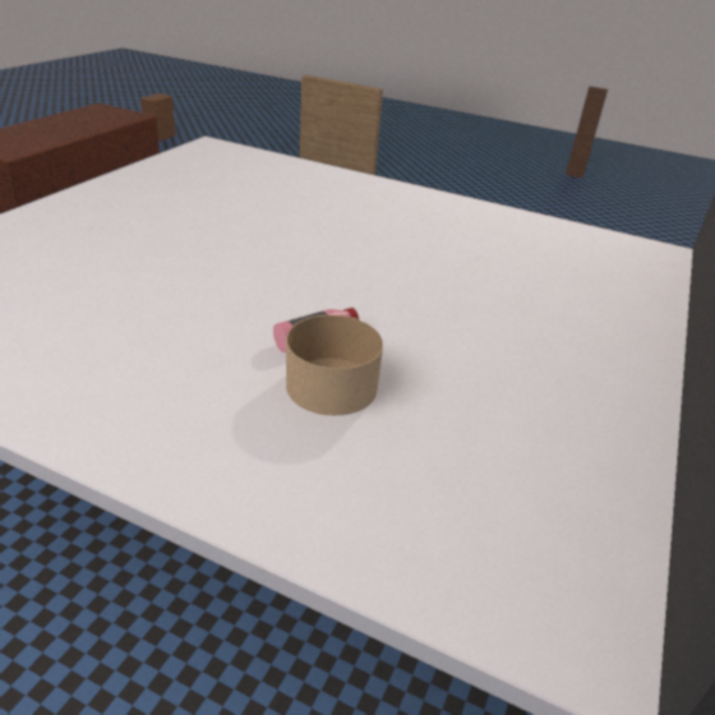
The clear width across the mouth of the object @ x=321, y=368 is 123 mm.
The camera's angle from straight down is 55 degrees.
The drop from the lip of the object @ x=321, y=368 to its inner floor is 71 mm.
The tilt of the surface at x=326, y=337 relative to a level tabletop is 90 degrees.
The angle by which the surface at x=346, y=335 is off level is 90 degrees.
